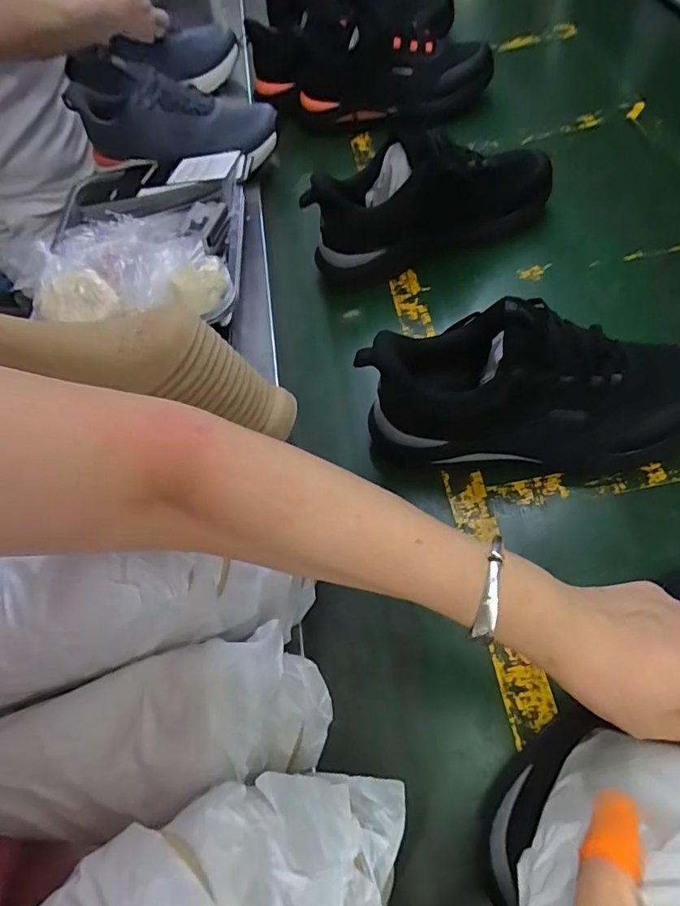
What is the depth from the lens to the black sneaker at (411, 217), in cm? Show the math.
Edges: (315, 248), (552, 164)
Actual size parallel to the image plane: about 31.0 cm
Apparent size = sqrt((552 - 315)^2 + (248 - 164)^2) = 251 px
Focal length: about 510 px
Depth = focal length * actual size / apparent size = 510 * 31.0 / 251 = 63.0 cm
